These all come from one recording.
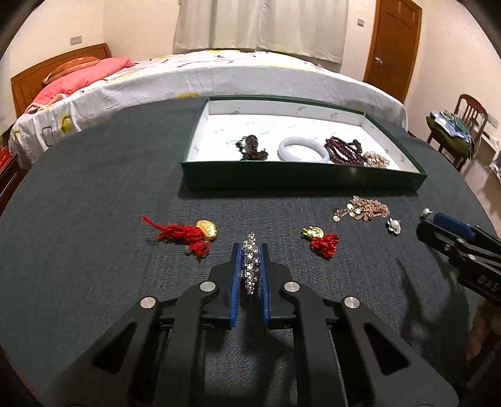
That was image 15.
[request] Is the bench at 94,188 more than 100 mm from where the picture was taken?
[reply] yes
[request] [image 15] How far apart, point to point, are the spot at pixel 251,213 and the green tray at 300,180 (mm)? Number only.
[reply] 60
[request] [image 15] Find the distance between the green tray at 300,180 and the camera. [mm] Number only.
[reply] 189
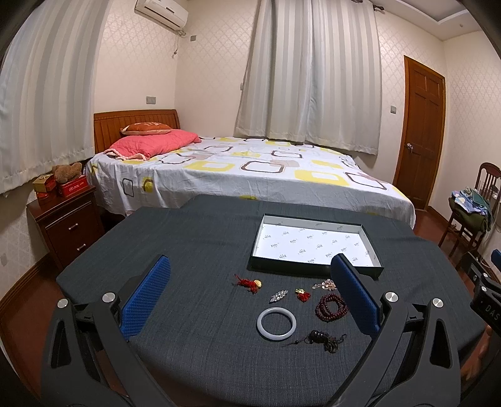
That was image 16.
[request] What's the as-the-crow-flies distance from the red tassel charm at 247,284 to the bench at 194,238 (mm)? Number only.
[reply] 220
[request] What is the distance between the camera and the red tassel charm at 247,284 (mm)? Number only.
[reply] 374
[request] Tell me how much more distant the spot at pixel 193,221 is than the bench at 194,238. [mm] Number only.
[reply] 83
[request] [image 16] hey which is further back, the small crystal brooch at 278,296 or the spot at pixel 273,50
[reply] spot at pixel 273,50
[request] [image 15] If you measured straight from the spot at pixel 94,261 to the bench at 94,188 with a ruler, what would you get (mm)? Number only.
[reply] 109
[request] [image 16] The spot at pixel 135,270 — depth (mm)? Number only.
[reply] 378
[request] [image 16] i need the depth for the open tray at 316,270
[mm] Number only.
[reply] 400
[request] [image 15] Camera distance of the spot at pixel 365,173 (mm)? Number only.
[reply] 186
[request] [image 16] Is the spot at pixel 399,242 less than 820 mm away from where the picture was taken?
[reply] yes
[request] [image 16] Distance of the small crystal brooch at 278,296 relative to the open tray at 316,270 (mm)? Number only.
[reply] 112
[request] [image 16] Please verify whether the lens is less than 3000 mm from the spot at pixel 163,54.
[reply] yes
